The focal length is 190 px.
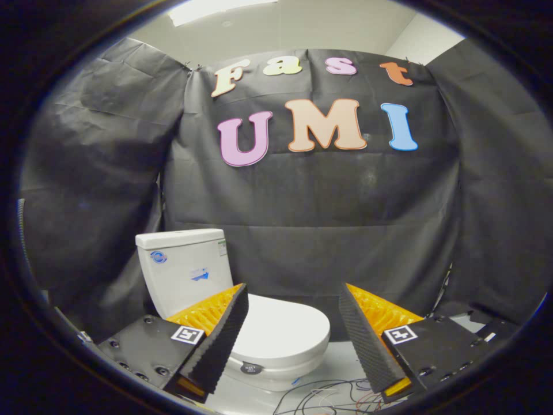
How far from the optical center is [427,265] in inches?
25.33

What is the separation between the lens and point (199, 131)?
931 mm

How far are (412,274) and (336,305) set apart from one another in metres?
0.416

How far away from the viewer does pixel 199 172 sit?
3.086ft

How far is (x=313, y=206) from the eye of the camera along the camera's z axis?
80.3cm

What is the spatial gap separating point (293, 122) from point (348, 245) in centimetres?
69.6

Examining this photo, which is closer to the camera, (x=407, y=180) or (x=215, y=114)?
(x=407, y=180)

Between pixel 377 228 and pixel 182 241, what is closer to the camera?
pixel 182 241

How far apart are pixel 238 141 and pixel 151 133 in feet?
1.645

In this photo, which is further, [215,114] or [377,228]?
[215,114]

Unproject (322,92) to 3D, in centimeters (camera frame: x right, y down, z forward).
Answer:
(20.7, -66.1, 75.3)

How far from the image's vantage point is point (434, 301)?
2.069 ft

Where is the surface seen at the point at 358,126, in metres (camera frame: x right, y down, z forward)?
(0.354, -0.426, 0.721)

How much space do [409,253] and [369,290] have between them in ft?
0.905

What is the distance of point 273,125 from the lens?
82.7 cm

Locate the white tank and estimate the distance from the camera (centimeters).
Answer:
(184, 267), 52.7 centimeters

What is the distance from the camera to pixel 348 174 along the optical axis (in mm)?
755

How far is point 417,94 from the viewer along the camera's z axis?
0.626 meters
